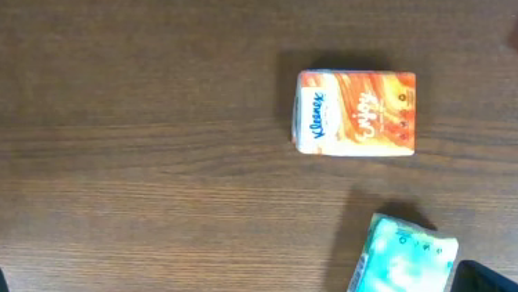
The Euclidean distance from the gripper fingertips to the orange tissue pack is 0.216 meters.
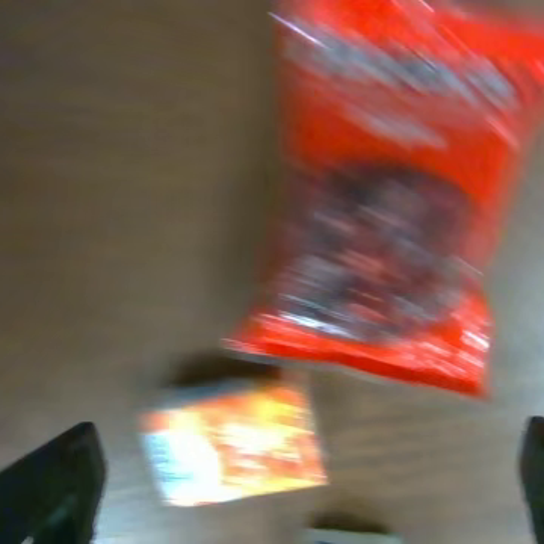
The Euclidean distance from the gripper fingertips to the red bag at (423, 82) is 0.161 meters.
